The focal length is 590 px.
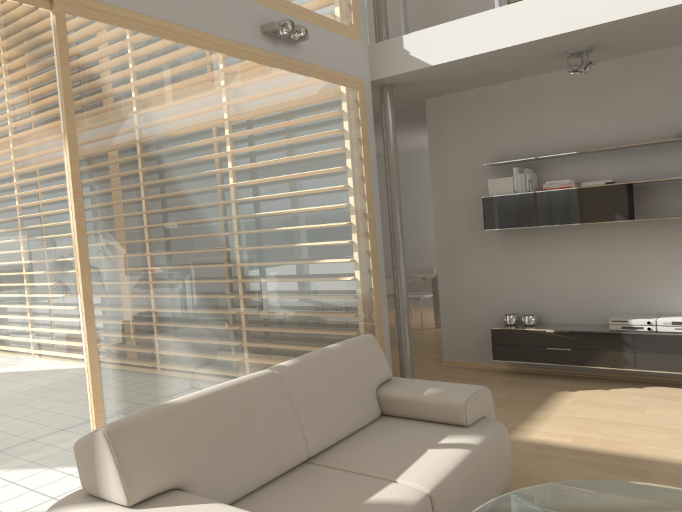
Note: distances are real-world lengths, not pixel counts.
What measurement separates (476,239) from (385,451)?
11.1 ft

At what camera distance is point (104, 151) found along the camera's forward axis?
2.96 metres

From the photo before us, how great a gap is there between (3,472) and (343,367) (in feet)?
5.28

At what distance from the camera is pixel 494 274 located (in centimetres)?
568

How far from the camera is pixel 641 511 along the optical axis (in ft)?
6.99

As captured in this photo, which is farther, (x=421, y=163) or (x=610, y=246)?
(x=421, y=163)

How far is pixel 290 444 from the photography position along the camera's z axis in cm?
261

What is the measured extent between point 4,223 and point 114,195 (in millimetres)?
549

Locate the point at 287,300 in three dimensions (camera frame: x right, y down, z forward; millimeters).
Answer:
(-367, 303, 4046)

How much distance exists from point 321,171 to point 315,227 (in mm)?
437

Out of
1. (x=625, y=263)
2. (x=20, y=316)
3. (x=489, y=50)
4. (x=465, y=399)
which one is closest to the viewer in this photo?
(x=20, y=316)

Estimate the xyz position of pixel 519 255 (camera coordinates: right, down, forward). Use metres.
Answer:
(1.67, -0.01, 5.52)

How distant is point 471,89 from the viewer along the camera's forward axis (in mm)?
5657

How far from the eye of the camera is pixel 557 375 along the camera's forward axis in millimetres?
5351

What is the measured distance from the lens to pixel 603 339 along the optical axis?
487cm

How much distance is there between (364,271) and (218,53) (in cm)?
206

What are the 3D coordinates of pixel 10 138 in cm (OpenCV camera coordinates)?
(-146, -52, 261)

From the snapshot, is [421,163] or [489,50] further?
[421,163]

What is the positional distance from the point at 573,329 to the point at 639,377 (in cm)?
67

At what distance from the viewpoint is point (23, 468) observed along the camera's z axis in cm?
261

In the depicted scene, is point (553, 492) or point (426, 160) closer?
point (553, 492)

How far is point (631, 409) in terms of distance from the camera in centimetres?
429

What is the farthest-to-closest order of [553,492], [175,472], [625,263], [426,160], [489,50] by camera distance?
1. [426,160]
2. [625,263]
3. [489,50]
4. [553,492]
5. [175,472]
